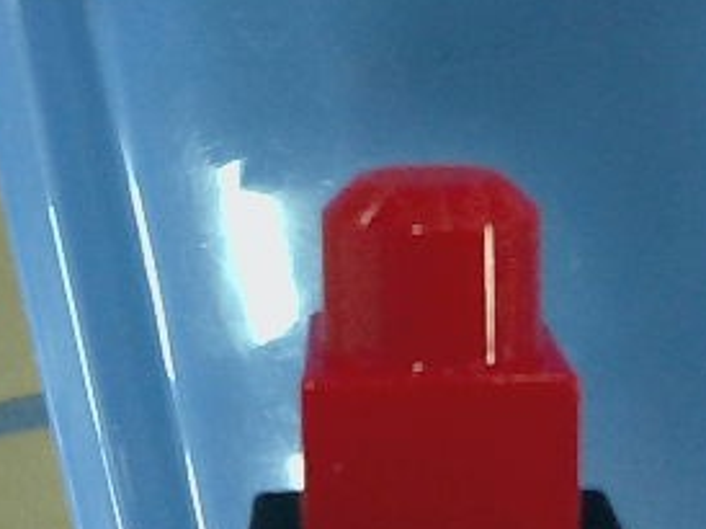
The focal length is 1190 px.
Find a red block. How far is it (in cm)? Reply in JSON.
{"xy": [441, 401], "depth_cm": 13.5}
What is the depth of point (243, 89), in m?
0.320
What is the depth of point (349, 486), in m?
0.135
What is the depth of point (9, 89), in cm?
29.0
